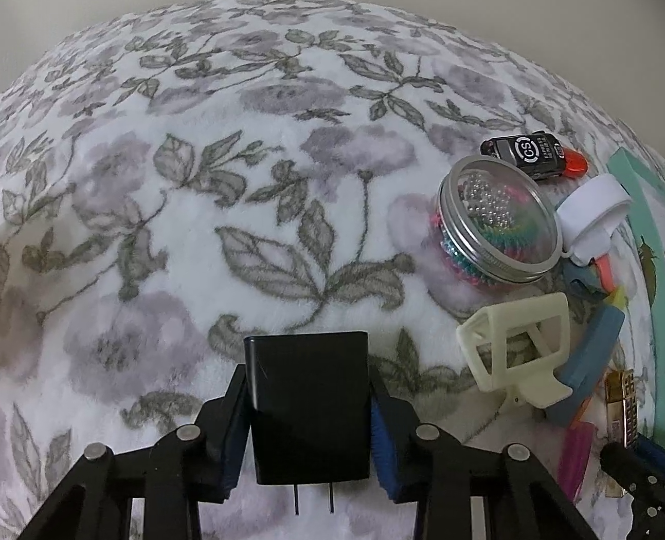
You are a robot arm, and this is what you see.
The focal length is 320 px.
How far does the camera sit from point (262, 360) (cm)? About 9.7 cm.
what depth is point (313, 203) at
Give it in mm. Point (313, 203) sits about 160 mm away.
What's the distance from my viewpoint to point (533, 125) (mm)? Close to 227 mm.
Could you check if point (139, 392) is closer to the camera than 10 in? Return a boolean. true
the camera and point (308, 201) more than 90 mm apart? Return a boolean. true
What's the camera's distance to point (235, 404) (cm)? It's 8.6 cm away.
